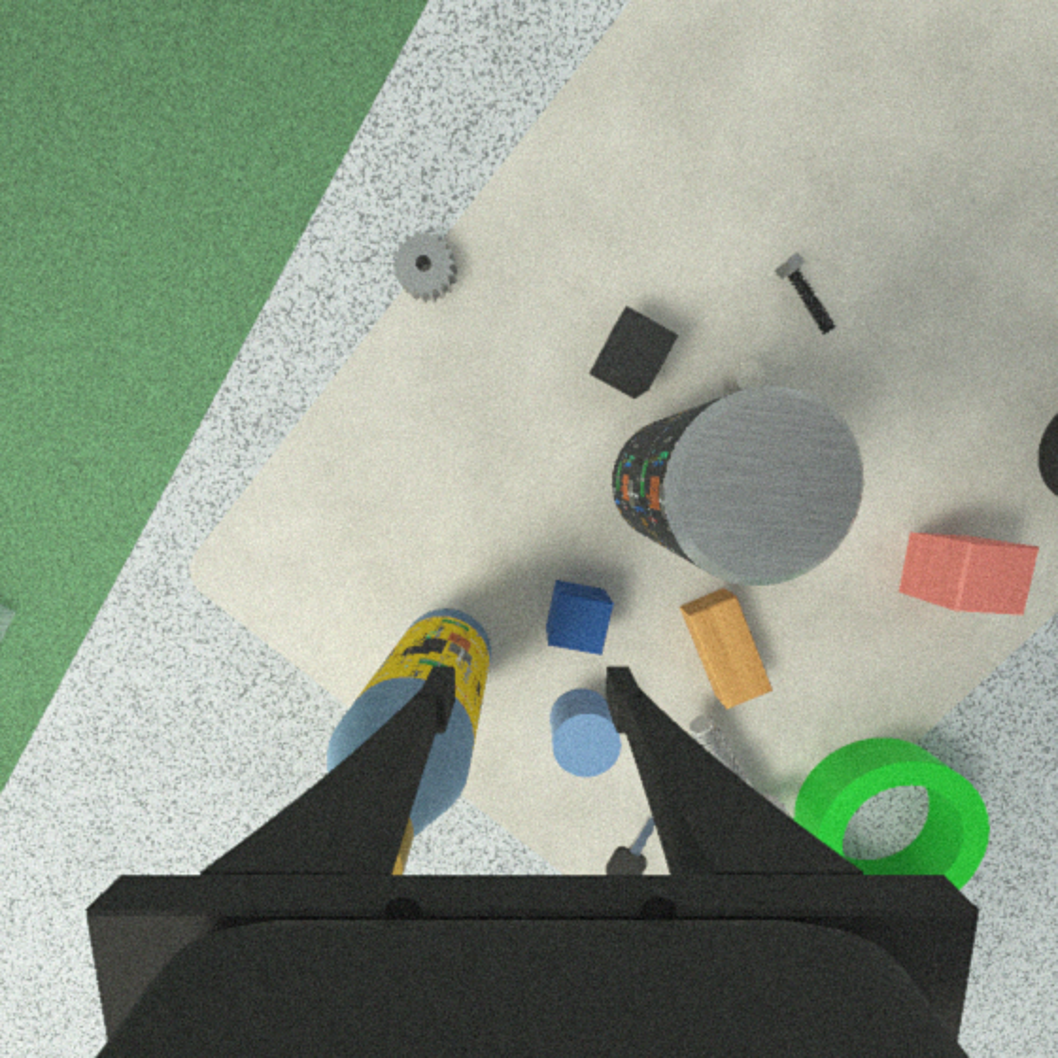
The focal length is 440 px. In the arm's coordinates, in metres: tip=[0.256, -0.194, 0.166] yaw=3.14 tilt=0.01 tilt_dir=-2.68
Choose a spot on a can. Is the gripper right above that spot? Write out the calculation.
Can: at (745, 484)
Where the gripper would land: (528, 579)
Error right in the picture ~ 0.078 m
Error up in the picture ~ 0.063 m
Picture right, in the arm's axes = (cos(yaw), sin(yaw)) = (cos(3.14), sin(3.14)) = (-1.000, 0.002)
Picture up, in the arm's axes = (-sin(yaw), cos(yaw)) = (-0.002, -1.000)
Move = error right * picture right + error up * picture up = 0.078 * (-1.000, 0.002) + 0.063 * (-0.002, -1.000) = (-0.078, -0.063) m
Target = tip + move = (0.256, -0.194) + (-0.078, -0.063) = (0.178, -0.257) m
Distance to move = sqrt((-0.078)**2 + (-0.063)**2) = 0.100 m
Lined up (within 0.02 m)? 0.100 >= 0.02, so no
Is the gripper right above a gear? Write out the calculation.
Gear: at (420, 255)
Where the gripper would land: (528, 579)
Error right in the picture ~ -0.058 m
Error up in the picture ~ 0.184 m
Picture right, in the arm's axes = (cos(yaw), sin(yaw)) = (cos(3.14), sin(3.14)) = (-1.000, 0.002)
Picture up, in the arm's axes = (-sin(yaw), cos(yaw)) = (-0.002, -1.000)
Move = error right * picture right + error up * picture up = -0.058 * (-1.000, 0.002) + 0.184 * (-0.002, -1.000) = (0.058, -0.184) m
Target = tip + move = (0.256, -0.194) + (0.058, -0.184) = (0.314, -0.378) m
Distance to move = sqrt(0.058**2 + (-0.184)**2) = 0.193 m
Lined up (within 0.02 m)? 0.193 >= 0.02, so no
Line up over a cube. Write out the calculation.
Cube: at (579, 616)
Where the gripper would land: (528, 579)
Error right in the picture ~ 0.028 m
Error up in the picture ~ -0.014 m
Picture right, in the arm's axes = (cos(yaw), sin(yaw)) = (cos(3.14), sin(3.14)) = (-1.000, 0.002)
Picture up, in the arm's axes = (-sin(yaw), cos(yaw)) = (-0.002, -1.000)
Move = error right * picture right + error up * picture up = 0.028 * (-1.000, 0.002) + (-0.014) * (-0.002, -1.000) = (-0.028, 0.014) m
Target = tip + move = (0.256, -0.194) + (-0.028, 0.014) = (0.228, -0.180) m
Distance to move = sqrt((-0.028)**2 + 0.014**2) = 0.031 m
Already lined up (within 0.02 m)? 0.031 >= 0.02, so no
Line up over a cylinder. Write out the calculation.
Cylinder: at (584, 733)
Where the gripper would land: (528, 579)
Error right in the picture ~ 0.032 m
Error up in the picture ~ -0.086 m
Picture right, in the arm's axes = (cos(yaw), sin(yaw)) = (cos(3.14), sin(3.14)) = (-1.000, 0.002)
Picture up, in the arm's axes = (-sin(yaw), cos(yaw)) = (-0.002, -1.000)
Move = error right * picture right + error up * picture up = 0.032 * (-1.000, 0.002) + (-0.086) * (-0.002, -1.000) = (-0.032, 0.086) m
Target = tip + move = (0.256, -0.194) + (-0.032, 0.086) = (0.224, -0.108) m
Distance to move = sqrt((-0.032)**2 + 0.086**2) = 0.092 m
Already lined up (within 0.02 m)? 0.092 >= 0.02, so no
